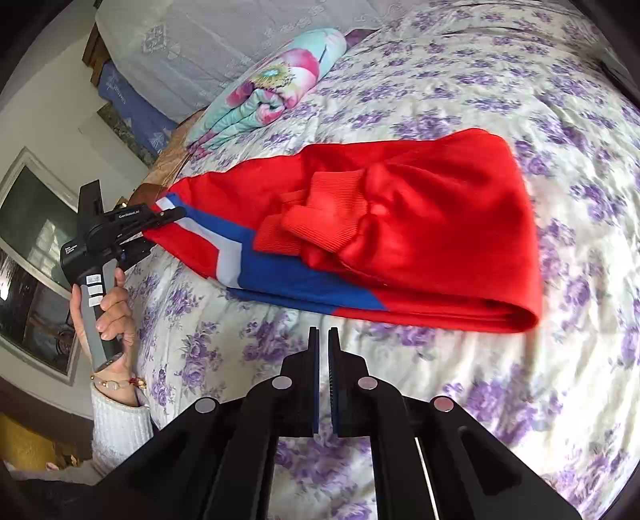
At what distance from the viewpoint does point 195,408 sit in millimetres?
62

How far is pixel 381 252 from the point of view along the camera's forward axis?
0.131m

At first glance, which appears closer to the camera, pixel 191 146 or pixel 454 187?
pixel 454 187

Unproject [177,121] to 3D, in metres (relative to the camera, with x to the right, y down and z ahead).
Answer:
(-0.700, -0.735, 0.883)

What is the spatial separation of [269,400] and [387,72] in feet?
1.733

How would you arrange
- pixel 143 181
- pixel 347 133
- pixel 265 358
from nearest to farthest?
pixel 265 358 → pixel 347 133 → pixel 143 181

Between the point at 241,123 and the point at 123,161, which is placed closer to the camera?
the point at 241,123

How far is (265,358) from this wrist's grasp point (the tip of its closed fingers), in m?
0.063

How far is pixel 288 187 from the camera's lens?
0.840ft

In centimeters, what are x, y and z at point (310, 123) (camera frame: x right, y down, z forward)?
(-1.7, -23.6, 34.0)

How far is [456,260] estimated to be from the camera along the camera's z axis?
0.358ft

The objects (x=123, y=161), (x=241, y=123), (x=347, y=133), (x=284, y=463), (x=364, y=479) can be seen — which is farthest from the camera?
(x=123, y=161)

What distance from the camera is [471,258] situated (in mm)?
103

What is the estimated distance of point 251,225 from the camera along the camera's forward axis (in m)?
0.251

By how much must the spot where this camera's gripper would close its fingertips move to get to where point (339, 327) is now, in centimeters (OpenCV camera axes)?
(1.0, -0.2, 2.3)

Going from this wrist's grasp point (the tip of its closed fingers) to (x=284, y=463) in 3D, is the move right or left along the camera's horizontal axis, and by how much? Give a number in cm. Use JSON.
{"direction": "left", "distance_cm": 2.3}

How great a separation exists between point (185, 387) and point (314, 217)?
19.0cm

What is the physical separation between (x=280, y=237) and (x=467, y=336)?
151mm

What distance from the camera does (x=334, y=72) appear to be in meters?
0.470

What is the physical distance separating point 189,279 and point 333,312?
0.189 metres

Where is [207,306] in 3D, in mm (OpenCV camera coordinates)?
(-113, 33, 225)

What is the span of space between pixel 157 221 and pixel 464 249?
1.010 feet

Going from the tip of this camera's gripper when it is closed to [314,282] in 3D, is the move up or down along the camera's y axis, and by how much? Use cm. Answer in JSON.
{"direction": "up", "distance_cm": 3.0}

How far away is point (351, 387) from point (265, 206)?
21.7 centimetres

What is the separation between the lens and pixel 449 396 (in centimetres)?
9.5

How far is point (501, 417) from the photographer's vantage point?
75 millimetres

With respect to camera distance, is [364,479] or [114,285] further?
[114,285]
